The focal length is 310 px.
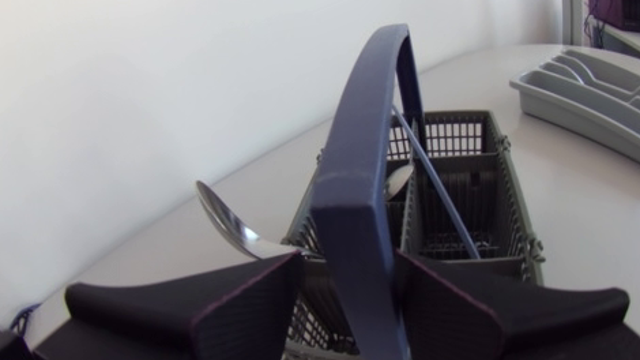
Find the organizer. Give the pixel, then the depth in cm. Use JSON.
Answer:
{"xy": [605, 98], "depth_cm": 31.4}

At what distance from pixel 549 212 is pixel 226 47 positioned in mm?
514

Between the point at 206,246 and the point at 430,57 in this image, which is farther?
the point at 430,57

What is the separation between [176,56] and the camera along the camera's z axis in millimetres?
423

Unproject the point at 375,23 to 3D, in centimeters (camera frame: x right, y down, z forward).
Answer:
(10.9, -32.2, 57.3)

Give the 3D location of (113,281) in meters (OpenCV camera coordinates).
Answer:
(-0.332, 0.160, 0.393)

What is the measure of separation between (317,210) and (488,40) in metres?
0.954

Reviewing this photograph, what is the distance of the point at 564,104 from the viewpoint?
1.086 ft

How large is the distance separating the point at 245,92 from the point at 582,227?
0.527m

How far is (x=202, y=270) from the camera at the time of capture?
0.365 metres

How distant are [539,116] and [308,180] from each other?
0.385m

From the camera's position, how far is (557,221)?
0.842 ft

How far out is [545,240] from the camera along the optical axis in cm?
24.7

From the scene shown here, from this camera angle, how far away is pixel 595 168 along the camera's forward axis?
0.933ft

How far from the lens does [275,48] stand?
1.642 feet

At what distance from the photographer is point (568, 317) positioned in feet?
0.106

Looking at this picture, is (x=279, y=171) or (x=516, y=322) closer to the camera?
(x=516, y=322)

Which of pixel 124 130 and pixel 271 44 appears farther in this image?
pixel 271 44
